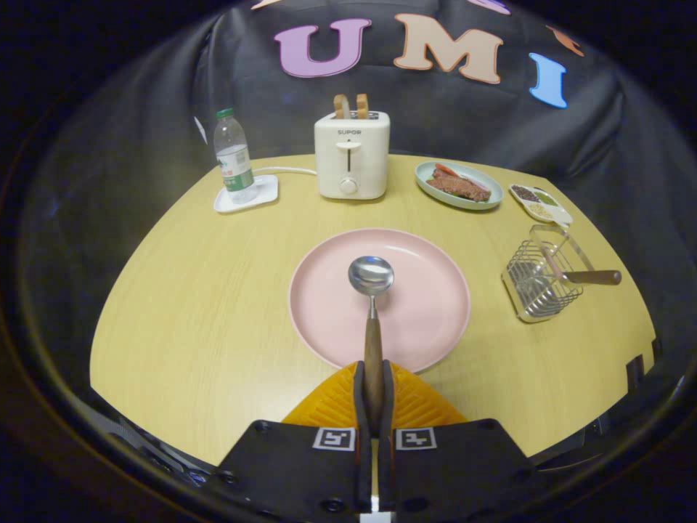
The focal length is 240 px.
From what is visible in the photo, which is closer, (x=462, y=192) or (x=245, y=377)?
(x=245, y=377)

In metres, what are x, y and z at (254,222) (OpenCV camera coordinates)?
(-0.168, -0.079, 0.394)

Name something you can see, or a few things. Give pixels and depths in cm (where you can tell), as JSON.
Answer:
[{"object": "wire cutlery holder", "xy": [538, 285]}, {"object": "white toaster", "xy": [352, 156], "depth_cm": 34.8}, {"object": "wooden-handled utensil", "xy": [590, 277]}, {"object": "spoon", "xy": [371, 305]}, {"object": "pink plate", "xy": [416, 319], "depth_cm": 24.8}]

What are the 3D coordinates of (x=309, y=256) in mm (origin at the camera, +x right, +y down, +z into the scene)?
(-48, -7, 289)

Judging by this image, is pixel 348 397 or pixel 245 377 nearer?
pixel 348 397

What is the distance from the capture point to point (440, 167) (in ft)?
1.607

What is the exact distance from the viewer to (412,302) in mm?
265

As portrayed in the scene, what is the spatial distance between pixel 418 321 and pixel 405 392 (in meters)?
0.156

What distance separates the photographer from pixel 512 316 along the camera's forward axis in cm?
24.6

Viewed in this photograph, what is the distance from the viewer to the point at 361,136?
0.321 m

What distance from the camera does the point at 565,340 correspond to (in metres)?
0.203

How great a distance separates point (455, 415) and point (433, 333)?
0.169 metres

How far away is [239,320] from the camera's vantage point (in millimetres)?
259

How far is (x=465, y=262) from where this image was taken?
32.0cm

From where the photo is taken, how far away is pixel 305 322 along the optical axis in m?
0.242

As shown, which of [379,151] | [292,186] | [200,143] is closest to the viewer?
[379,151]

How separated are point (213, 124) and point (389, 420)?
98.2 centimetres

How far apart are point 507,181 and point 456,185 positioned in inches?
12.19
